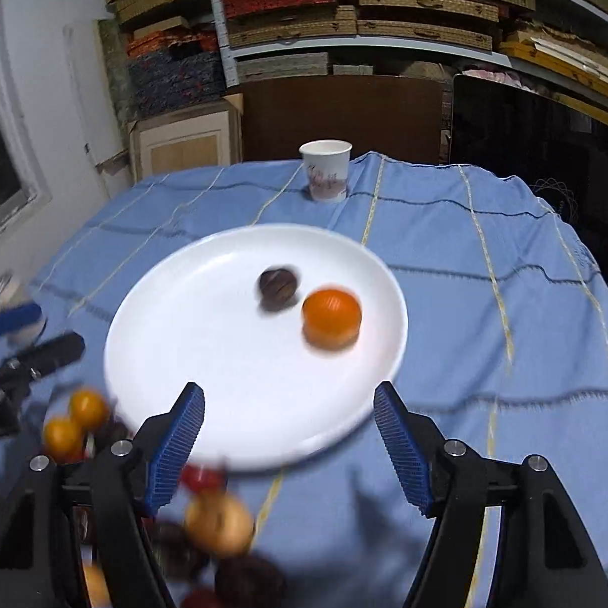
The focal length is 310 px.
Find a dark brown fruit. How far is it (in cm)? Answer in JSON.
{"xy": [277, 288], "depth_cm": 26.8}
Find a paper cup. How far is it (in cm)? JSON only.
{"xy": [325, 170], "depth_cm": 39.3}
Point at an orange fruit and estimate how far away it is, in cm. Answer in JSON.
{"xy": [332, 317], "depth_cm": 22.2}
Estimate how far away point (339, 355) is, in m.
0.239
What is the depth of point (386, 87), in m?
0.913
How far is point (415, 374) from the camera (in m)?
0.226
